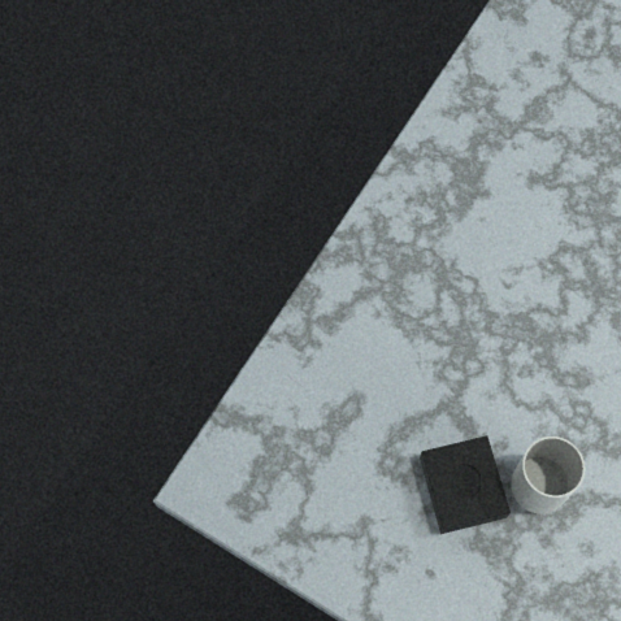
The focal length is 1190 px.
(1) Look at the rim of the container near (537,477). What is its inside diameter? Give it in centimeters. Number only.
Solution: 5.1
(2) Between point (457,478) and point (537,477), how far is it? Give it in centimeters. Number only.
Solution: 7.7
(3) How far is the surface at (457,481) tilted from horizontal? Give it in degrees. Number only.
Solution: 0
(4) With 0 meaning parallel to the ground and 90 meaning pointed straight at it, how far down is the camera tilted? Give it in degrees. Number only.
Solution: 70
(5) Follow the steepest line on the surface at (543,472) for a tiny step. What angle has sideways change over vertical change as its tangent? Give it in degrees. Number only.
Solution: 90
